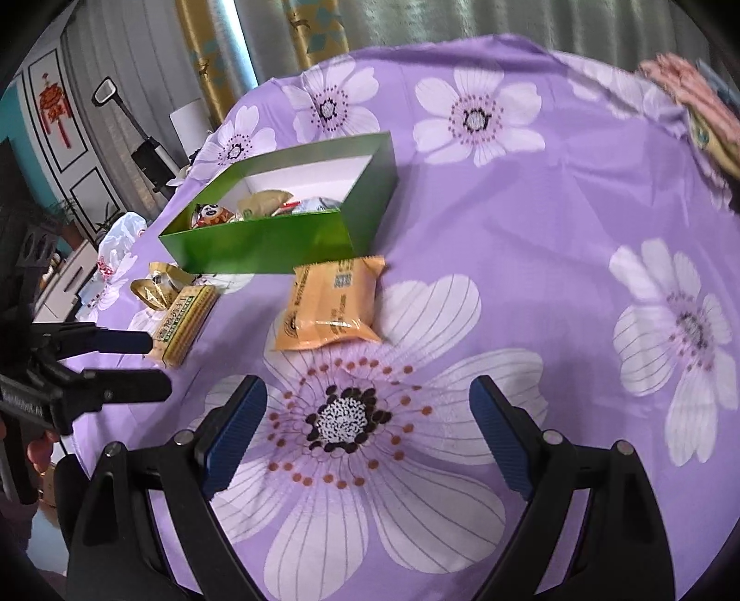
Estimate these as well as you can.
> Depth check: which is nearer the camera, point column 351, row 73 or the crumpled gold wrapper?
the crumpled gold wrapper
> Where in the image do you see the green box, and how far from the camera (in inches)?
column 264, row 241, 9.7 inches
